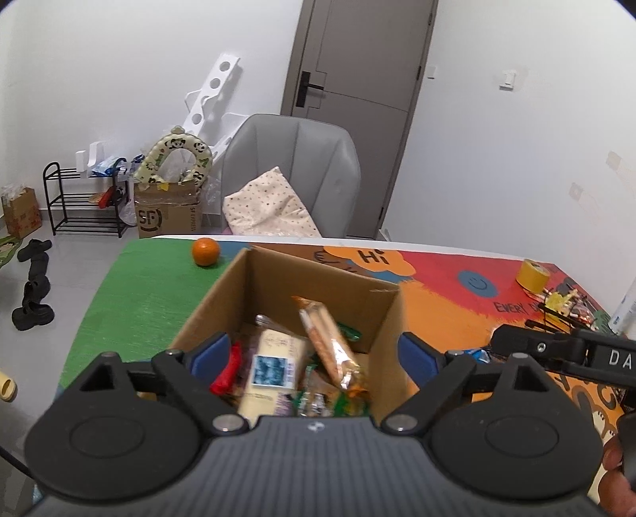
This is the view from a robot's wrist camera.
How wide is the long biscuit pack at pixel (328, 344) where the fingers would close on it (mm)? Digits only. 26
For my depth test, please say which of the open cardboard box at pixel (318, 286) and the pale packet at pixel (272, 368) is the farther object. open cardboard box
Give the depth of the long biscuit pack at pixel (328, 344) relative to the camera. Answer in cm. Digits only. 23.9
